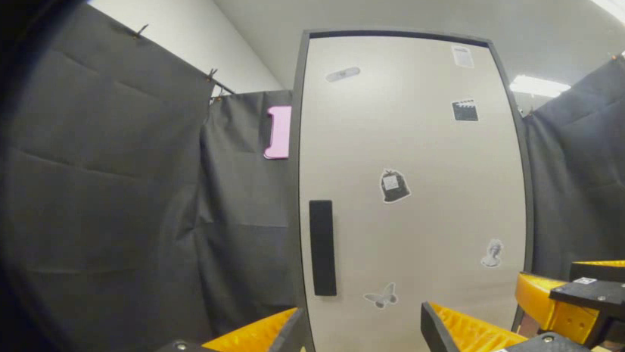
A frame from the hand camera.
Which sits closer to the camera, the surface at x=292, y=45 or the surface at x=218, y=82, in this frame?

The surface at x=218, y=82.

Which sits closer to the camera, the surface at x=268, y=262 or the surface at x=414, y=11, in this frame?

The surface at x=268, y=262.

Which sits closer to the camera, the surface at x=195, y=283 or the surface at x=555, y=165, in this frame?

The surface at x=555, y=165.

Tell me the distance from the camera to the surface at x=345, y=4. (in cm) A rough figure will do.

~169 centimetres.

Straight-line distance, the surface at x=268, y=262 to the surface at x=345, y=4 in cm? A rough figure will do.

~235 centimetres.

